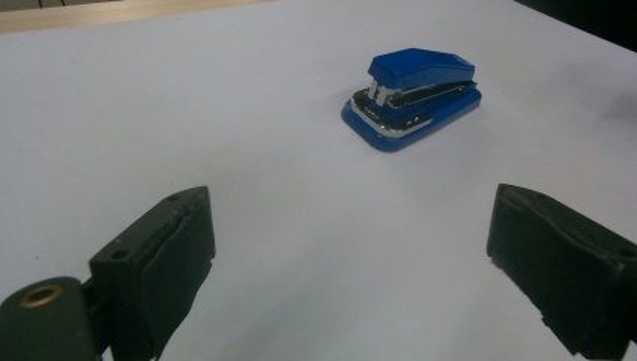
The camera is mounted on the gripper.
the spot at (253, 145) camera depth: 225mm
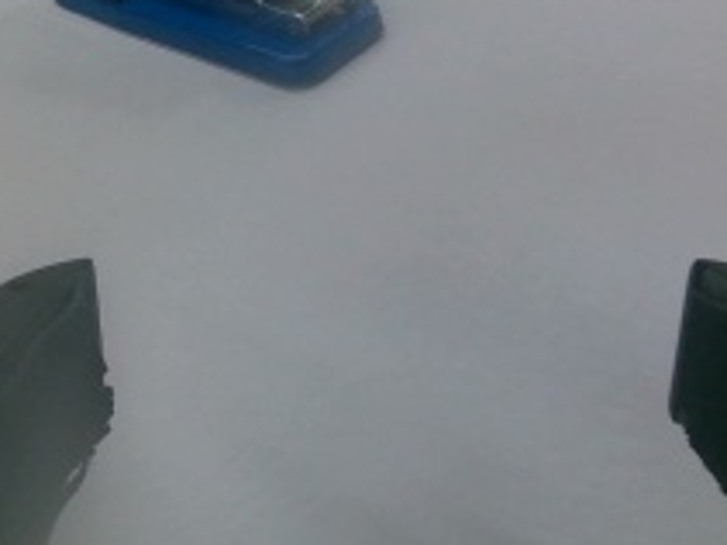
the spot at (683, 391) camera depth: 97mm
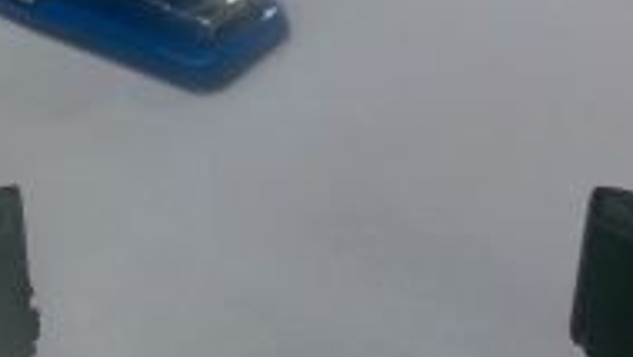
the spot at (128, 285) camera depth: 180mm
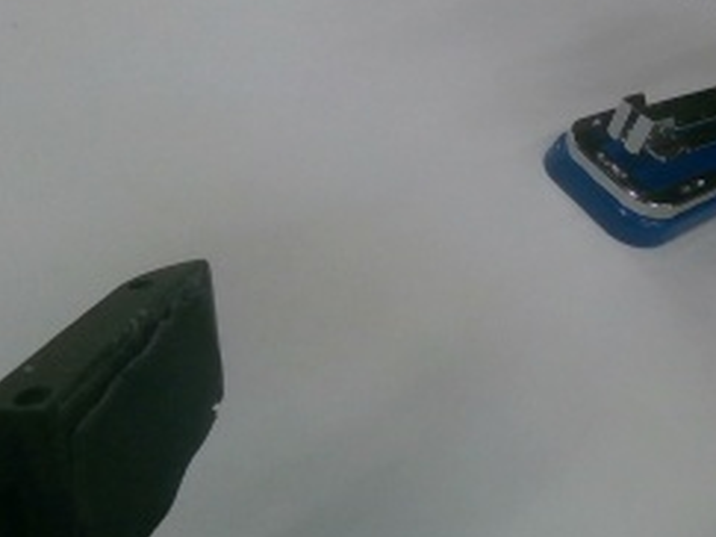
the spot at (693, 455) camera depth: 170mm
